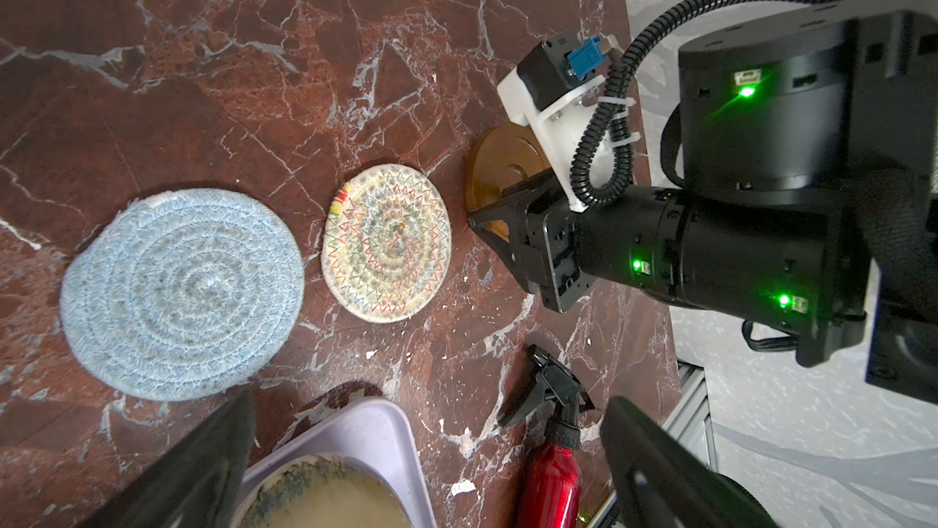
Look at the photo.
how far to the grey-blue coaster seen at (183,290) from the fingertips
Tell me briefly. roughly 0.160 m
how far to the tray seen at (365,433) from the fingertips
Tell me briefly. roughly 0.185 m
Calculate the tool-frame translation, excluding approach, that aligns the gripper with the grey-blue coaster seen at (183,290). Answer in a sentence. It's 0.126 m to the left and 0.032 m down in the gripper's frame.
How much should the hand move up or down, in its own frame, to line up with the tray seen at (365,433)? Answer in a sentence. For the arm to point straight at the tray seen at (365,433), its up/down shift in the gripper's frame is 0.151 m down.
